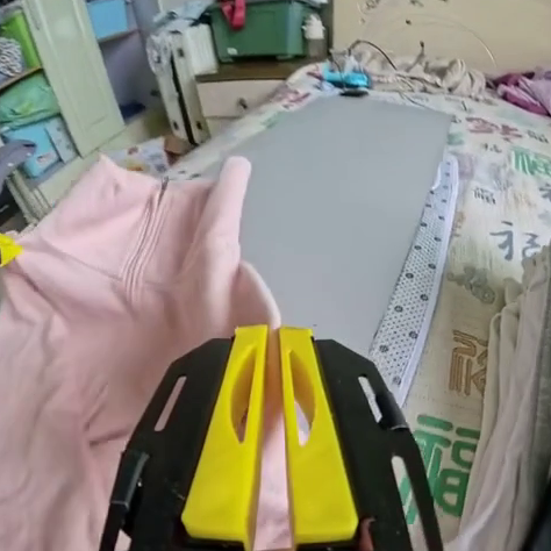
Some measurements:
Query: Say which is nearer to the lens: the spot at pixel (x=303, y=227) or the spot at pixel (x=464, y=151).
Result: spot at pixel (x=303, y=227)
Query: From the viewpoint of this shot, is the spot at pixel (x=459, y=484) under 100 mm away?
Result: No
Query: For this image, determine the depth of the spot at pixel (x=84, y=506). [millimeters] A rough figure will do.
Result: 198
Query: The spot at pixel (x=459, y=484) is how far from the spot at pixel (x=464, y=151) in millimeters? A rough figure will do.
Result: 693
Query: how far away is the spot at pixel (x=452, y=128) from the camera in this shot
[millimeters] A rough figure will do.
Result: 755
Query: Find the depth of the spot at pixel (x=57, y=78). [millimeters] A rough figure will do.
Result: 1422
